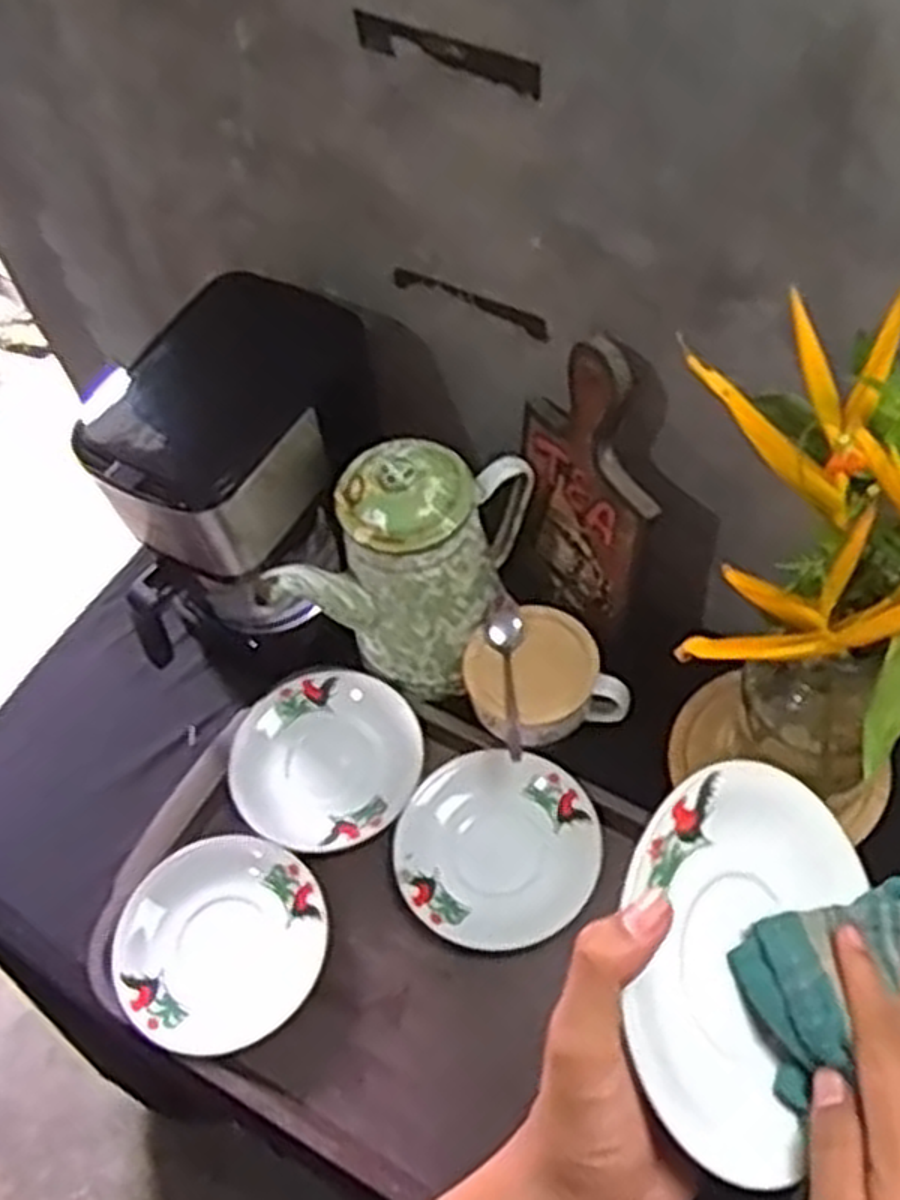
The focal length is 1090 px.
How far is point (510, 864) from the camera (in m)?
0.770
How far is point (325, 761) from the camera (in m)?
0.813
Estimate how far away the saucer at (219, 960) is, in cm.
74.8
